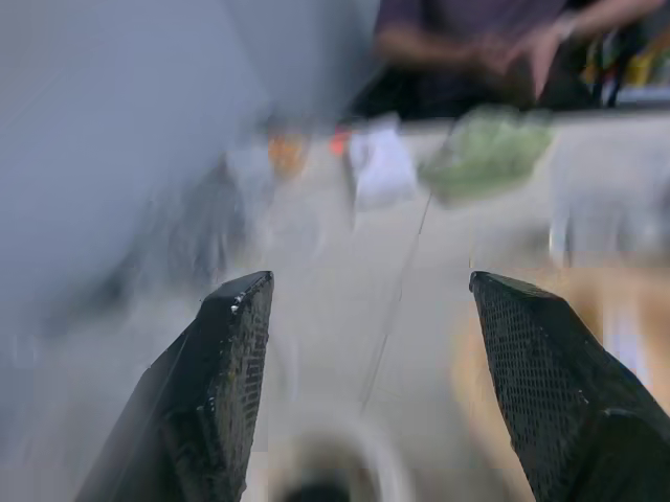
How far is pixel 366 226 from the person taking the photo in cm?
54.2

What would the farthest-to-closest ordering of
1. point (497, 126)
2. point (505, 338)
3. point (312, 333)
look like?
1. point (497, 126)
2. point (312, 333)
3. point (505, 338)

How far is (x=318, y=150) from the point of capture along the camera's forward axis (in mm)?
719

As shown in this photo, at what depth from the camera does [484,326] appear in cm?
9.9

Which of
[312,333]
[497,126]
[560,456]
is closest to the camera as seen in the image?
[560,456]

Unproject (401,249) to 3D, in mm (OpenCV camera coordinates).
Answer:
(85, -5, 496)

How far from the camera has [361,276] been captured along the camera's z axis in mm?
482

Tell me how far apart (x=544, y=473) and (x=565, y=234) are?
430mm

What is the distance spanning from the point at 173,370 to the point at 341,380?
0.343 meters

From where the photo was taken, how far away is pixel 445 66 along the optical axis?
0.885 meters

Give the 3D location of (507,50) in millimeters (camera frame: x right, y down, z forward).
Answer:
(354, -406, 813)

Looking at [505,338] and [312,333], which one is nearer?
[505,338]

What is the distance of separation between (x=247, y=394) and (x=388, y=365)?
1.075ft

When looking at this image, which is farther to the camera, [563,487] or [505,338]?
[505,338]

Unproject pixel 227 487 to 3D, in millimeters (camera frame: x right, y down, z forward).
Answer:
(-16, 37, 65)

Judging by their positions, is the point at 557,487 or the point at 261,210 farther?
the point at 261,210

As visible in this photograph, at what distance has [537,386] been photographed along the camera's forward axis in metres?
0.071

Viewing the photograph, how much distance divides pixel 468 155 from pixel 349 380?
346 mm

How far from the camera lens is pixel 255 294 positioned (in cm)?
8.6

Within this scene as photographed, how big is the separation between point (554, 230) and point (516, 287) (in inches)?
16.37

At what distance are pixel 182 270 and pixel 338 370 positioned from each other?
0.872 ft

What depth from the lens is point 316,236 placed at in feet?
1.807

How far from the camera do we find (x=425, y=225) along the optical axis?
51.5 centimetres
